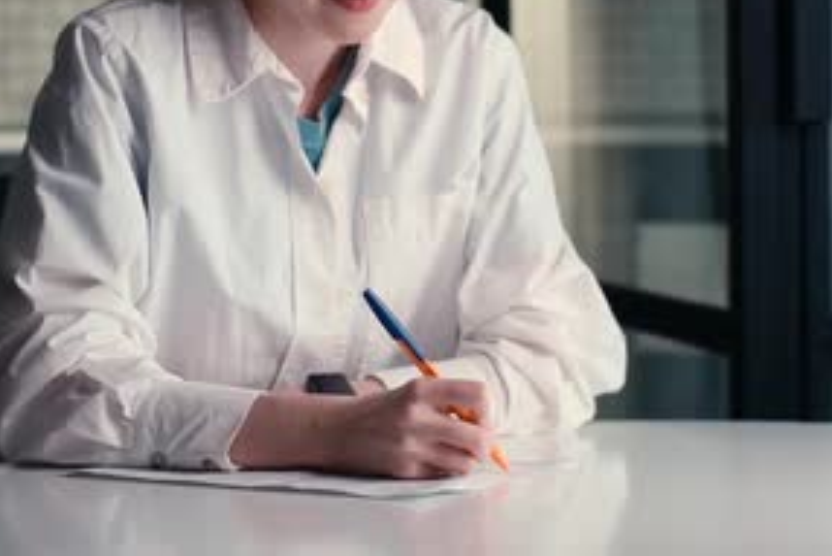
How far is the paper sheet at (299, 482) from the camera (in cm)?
130.4
